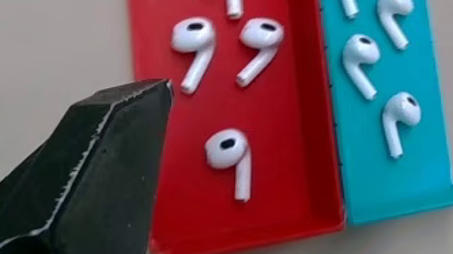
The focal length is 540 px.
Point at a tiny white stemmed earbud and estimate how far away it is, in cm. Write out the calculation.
Location: (226, 148)
Opposite edges: (211, 165), (250, 165)
Span in pixels = 250 − 211 = 39 px
Actual span ≈ 1.6 cm
Distance = focal length × actual span ÷ span in pixels = 540 × 1.6 ÷ 39 = 22.2 cm
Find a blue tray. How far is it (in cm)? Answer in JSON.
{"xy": [396, 193], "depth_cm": 24.4}
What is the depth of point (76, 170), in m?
0.064
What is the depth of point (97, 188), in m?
0.067
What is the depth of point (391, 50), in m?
0.256
